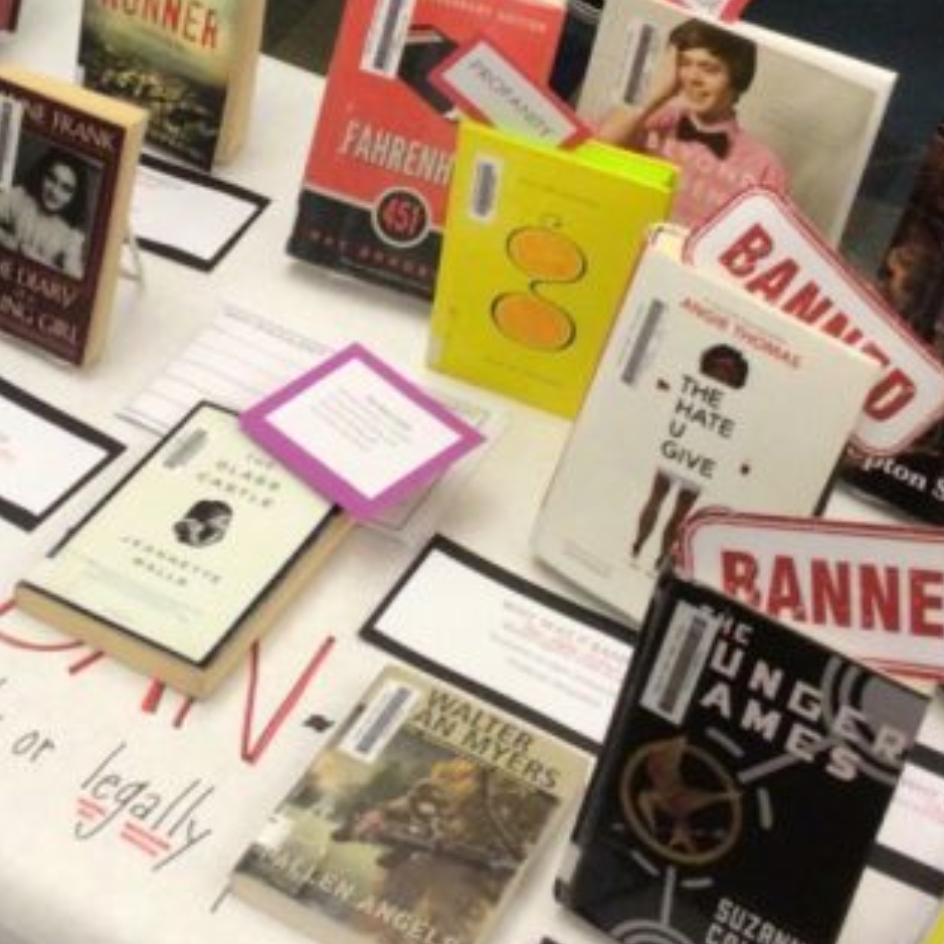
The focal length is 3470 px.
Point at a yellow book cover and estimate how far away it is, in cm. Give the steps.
Pixel: (538, 260)
Endpoints: (496, 387), (583, 143)
Size in pixels = sqrt((583 - 496)^2 + (387 - 143)^2) = 259 px
Physical size: about 16.0 cm
Depth = focal length * physical size / size in pixels = 3470 * 16.0 / 259 = 214.4 cm
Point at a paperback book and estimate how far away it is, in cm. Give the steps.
Pixel: (411, 830)
Endpoints: (297, 927), (538, 728)
Size in pixels = sqrt((538 - 297)^2 + (927 - 728)^2) = 313 px
Physical size: about 17.0 cm
Depth = focal length * physical size / size in pixels = 3470 * 17.0 / 313 = 188.5 cm
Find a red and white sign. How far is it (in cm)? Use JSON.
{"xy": [882, 589], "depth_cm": 181.7}
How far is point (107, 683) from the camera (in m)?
1.989
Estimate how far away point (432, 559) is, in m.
2.080
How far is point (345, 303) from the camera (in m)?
2.276
